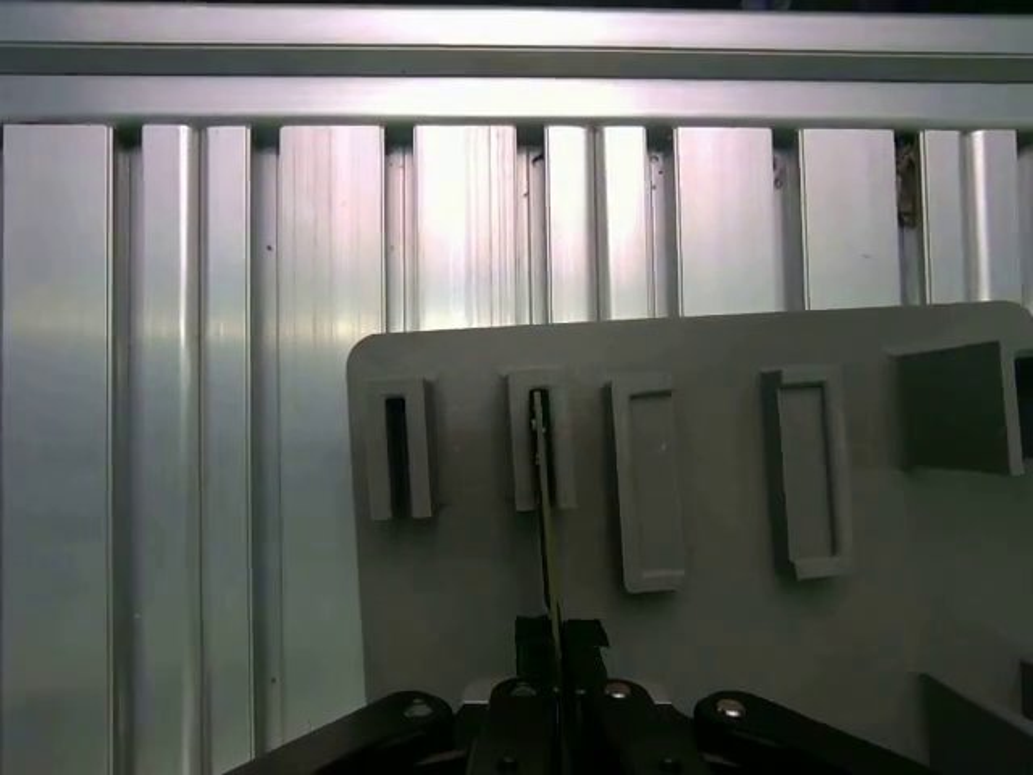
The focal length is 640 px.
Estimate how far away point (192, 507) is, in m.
0.186
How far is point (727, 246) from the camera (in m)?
0.196
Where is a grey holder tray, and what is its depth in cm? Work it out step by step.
Location: (794, 520)
Opposite edges: (690, 318), (690, 703)
Apparent size = 703 - 318 = 385 px
Actual size ≈ 11.1 cm
Distance from the camera = focal length * actual size / apparent size = 640 * 11.1 / 385 = 18.5 cm
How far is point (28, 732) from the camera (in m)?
0.181
